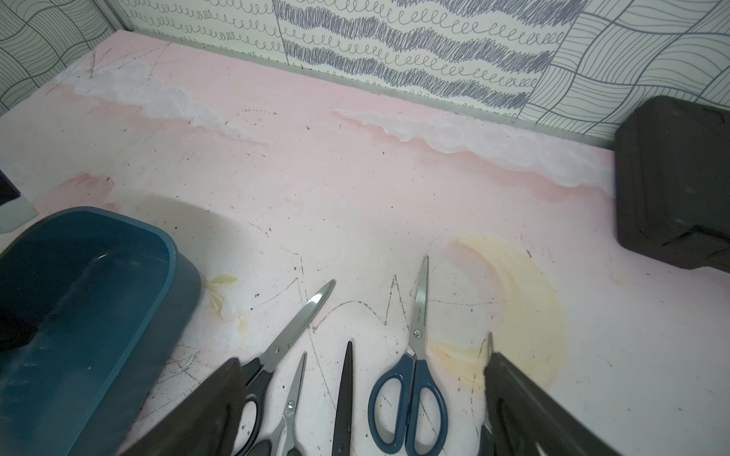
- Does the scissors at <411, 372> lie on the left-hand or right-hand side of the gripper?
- Right.
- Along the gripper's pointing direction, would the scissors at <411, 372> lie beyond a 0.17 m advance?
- No.
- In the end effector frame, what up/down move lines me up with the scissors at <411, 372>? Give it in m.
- 0.131 m down.
